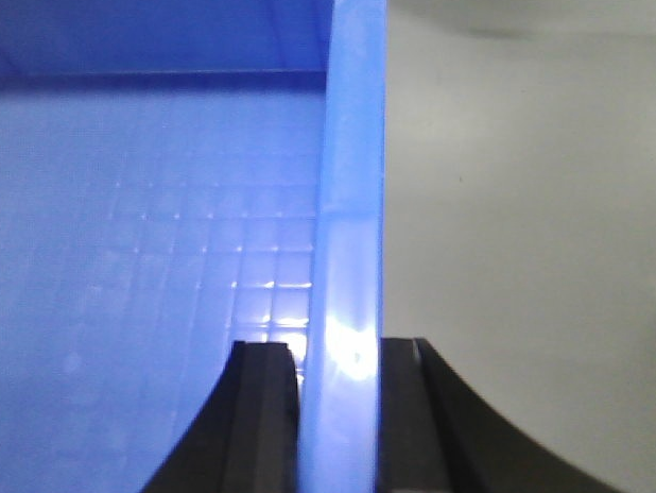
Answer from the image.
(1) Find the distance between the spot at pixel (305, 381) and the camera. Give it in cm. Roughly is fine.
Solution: 12
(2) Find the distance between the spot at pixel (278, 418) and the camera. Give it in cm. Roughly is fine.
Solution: 9
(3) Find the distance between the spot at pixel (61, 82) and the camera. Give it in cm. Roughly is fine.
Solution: 35
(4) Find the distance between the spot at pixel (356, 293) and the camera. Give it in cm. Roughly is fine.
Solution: 14
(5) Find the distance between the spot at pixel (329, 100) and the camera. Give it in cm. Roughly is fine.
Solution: 18
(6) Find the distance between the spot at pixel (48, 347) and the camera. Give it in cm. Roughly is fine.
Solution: 28
